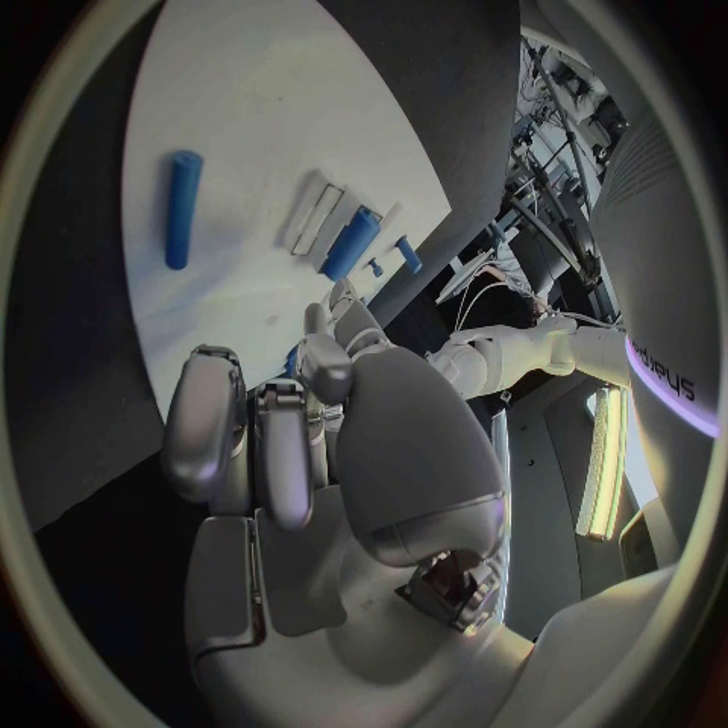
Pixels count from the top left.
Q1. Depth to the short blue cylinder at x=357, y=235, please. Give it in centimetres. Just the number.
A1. 15.5

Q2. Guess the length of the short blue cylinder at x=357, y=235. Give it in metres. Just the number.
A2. 0.059

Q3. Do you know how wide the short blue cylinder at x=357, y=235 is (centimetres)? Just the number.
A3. 2.3

